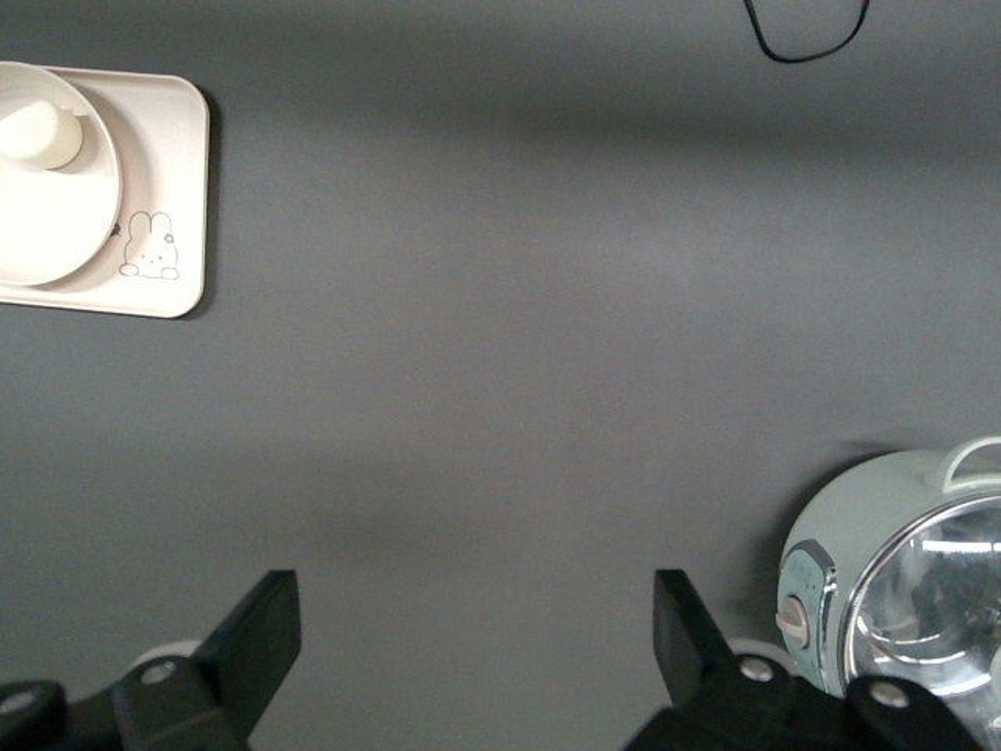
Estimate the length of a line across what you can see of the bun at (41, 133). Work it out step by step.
Actual span: about 5.8 cm
Edges: (41, 100), (41, 169)
Span in the image = 169 - 100 = 69 px
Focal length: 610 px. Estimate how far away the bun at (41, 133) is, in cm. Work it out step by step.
Depth = focal length * actual span / span in the image = 610 * 5.8 / 69 = 51.3 cm
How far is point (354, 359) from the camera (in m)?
0.578
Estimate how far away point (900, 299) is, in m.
0.540
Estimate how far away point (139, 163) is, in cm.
56.7
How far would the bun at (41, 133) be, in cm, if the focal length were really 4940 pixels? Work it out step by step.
Depth = focal length * actual span / span in the image = 4940 * 5.8 / 69 = 415.2 cm
